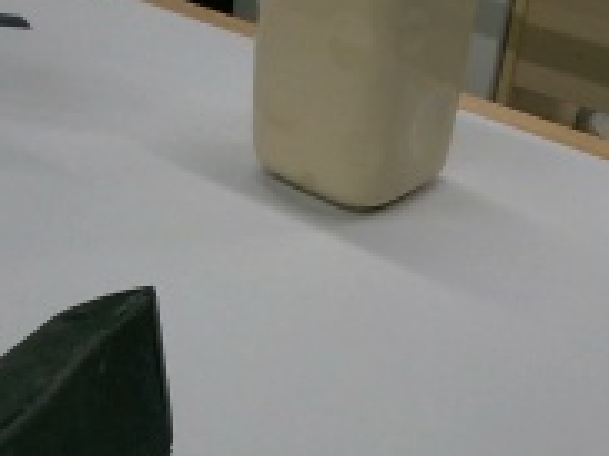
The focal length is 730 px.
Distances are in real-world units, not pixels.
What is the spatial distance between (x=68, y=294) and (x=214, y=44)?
0.33 m

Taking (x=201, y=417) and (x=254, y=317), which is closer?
(x=201, y=417)

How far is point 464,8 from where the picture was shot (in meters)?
0.32

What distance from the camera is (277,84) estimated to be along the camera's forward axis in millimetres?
333

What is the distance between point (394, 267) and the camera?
0.983 feet

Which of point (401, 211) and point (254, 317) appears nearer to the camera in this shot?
point (254, 317)

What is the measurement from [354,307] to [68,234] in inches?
4.73

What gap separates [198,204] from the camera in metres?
0.34

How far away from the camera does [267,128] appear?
1.141 feet

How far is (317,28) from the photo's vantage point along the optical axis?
30.7cm

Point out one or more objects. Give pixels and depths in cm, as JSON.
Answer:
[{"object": "cup", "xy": [364, 68], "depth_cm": 30.0}]

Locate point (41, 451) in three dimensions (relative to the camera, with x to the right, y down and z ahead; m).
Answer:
(-0.023, 0.020, 0.069)

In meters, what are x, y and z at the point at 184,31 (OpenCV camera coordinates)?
(-0.087, -0.148, 0.579)

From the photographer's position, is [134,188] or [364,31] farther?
[134,188]

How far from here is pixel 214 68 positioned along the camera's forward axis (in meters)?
0.51

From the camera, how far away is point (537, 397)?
0.763ft

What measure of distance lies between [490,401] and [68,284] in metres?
0.16

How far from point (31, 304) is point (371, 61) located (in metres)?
0.16
